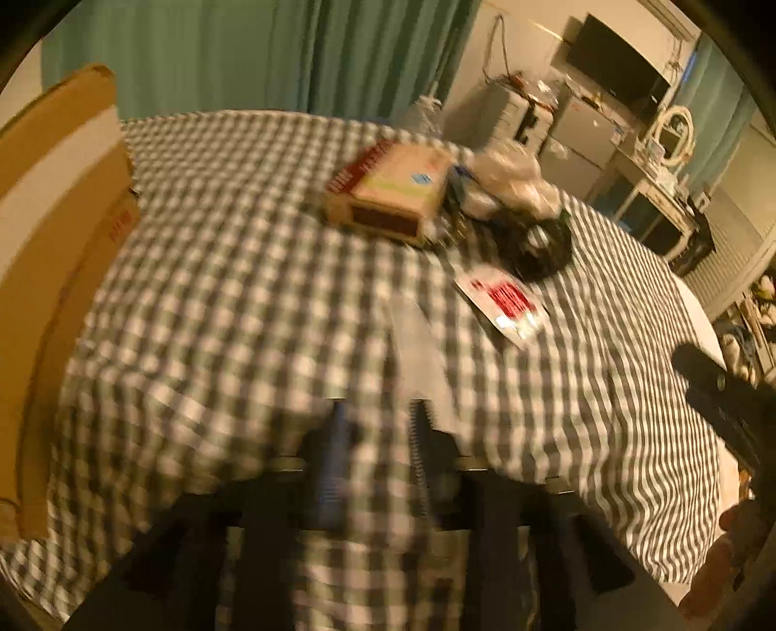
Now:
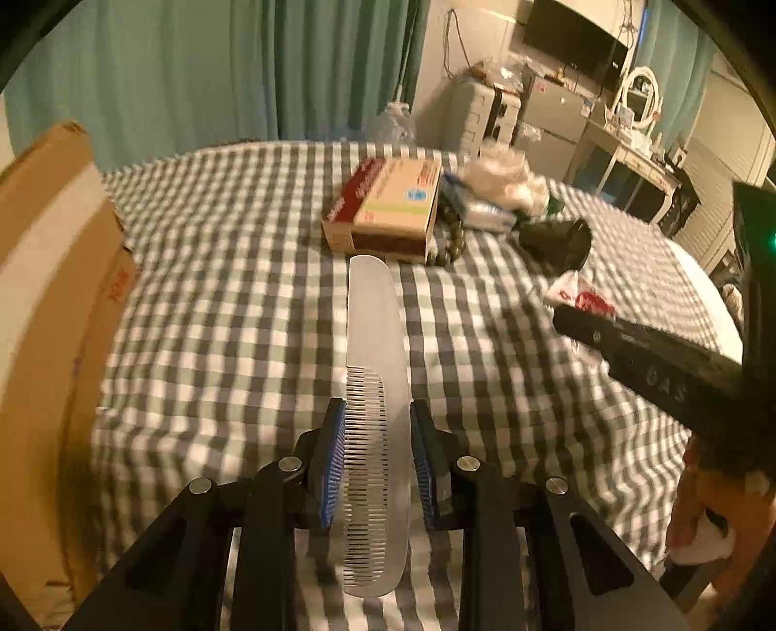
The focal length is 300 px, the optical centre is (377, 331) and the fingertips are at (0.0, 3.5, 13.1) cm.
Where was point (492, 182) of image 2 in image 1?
[499, 176]
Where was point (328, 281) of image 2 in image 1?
[318, 249]
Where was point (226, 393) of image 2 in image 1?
[201, 341]
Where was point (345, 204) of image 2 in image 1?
[351, 178]
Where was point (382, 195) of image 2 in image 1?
[388, 175]
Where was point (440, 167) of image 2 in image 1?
[452, 158]
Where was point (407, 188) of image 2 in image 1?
[414, 171]
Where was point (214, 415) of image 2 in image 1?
[185, 359]
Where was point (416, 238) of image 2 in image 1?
[412, 218]
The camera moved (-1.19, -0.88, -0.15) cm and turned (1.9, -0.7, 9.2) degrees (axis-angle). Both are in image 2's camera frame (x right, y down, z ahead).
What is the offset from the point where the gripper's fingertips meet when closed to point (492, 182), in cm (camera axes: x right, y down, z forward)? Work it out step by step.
Match in image 1: (499, 176)
Lens distortion: too large to triangulate
Depth ≈ 19.8 cm
Right of the camera ≈ 8.9 cm
Down from the camera ≈ -11.5 cm
From the fingertips = (right, down, depth) - fingertips = (8.9, -11.5, 19.8) - (0.0, 3.5, 13.1) = (8.9, -15.0, 6.7) cm
Between the fingers? no
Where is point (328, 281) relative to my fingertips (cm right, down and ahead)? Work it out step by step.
Match in image 1: (318, 249)
Lens distortion: too large to triangulate
Depth ≈ 19.5 cm
Right of the camera = (x - centre x) · depth / focal length = (328 - 377) · 19.5 / 300 = -3.2 cm
Down from the camera = (y - centre y) · depth / focal length = (281 - 331) · 19.5 / 300 = -3.2 cm
From the fingertips = (right, down, depth) - fingertips = (-3.2, -3.2, 19.5) - (0.0, 3.5, 13.1) = (-3.2, -6.7, 6.4) cm
Between the fingers? no
